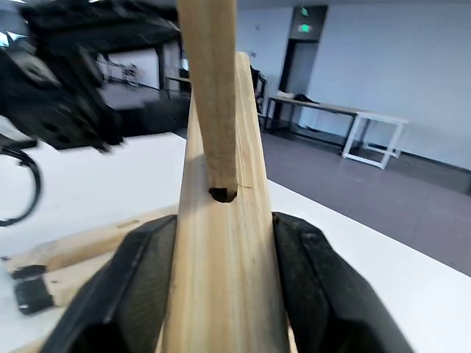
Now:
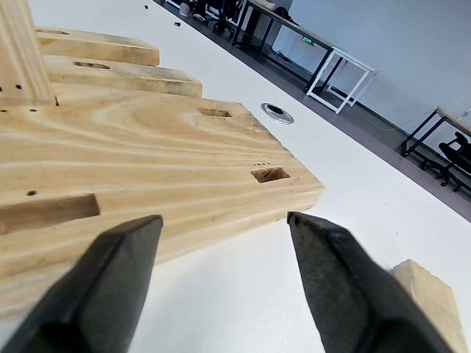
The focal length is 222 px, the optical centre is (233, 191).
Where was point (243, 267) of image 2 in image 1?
out of view
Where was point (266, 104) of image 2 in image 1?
hidden
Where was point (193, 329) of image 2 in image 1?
out of view
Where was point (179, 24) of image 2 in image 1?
hidden
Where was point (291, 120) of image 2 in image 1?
hidden
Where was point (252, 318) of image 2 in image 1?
out of view
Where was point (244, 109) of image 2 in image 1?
hidden
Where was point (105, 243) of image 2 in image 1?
on the gripper
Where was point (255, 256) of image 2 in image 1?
out of view
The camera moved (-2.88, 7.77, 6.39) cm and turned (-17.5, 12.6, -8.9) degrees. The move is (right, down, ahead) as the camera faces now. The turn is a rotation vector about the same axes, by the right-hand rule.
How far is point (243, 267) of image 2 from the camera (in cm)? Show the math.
Match in image 1: out of view, so can't triangulate
Estimated depth ≈ 14.7 cm
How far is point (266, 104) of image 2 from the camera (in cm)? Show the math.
Match in image 1: hidden, so can't triangulate
Estimated depth ≈ 37.2 cm
